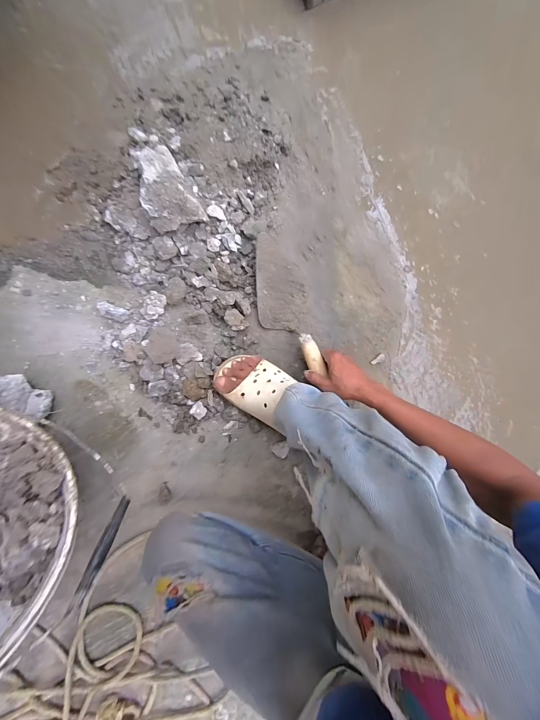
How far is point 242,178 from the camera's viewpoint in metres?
0.585

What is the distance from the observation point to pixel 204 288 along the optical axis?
0.573 meters

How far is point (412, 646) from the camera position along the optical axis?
0.413ft

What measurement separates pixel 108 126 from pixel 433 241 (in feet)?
2.415

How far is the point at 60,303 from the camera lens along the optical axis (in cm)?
56.5

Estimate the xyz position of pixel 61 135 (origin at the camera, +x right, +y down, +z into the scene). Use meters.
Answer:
(-0.428, -0.463, 0.587)

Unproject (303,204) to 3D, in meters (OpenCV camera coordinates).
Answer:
(0.074, -0.342, 0.625)

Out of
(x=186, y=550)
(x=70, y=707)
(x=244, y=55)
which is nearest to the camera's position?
(x=186, y=550)

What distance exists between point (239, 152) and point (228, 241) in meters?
0.168

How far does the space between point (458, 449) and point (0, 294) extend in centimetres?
82.2

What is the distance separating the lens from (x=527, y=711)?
11.2 centimetres

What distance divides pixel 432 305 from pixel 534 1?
0.810m

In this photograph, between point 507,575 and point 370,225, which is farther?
point 370,225

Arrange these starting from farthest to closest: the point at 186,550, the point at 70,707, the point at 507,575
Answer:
the point at 70,707
the point at 186,550
the point at 507,575

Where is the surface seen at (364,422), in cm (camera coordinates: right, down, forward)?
(8.5, 5.6, 25.6)

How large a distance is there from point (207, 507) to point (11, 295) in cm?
56.8

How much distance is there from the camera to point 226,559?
1.226 ft

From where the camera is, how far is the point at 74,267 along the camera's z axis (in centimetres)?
57.1

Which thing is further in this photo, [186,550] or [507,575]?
[186,550]

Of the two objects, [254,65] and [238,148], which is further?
[254,65]

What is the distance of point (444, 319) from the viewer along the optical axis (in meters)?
0.636

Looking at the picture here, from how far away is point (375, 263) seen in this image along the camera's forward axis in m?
0.629

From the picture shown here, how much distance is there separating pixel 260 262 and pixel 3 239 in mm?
504
